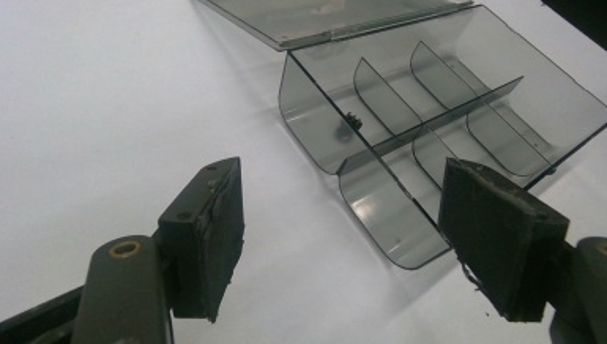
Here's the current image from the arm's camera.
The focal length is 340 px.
Question: I'd like the distance from the camera to the surface at (11,169). I need it in millimeters. Use a full sentence.
Answer: Relative to the camera, the surface at (11,169) sits at a depth of 158 millimetres.

Question: Say the depth of the surface at (37,235). I need it in millimeters. Use a full sentence.
Answer: Looking through the camera, the surface at (37,235) is about 145 millimetres away.

Question: depth from camera for the surface at (292,297)
I need it in millimeters. Use a full sentence.
Answer: The surface at (292,297) is at a depth of 154 millimetres.

Question: How far is the surface at (11,169) from the surface at (112,127), in millimeters? Use a full sentence.
Answer: The distance of the surface at (11,169) from the surface at (112,127) is about 47 millimetres.

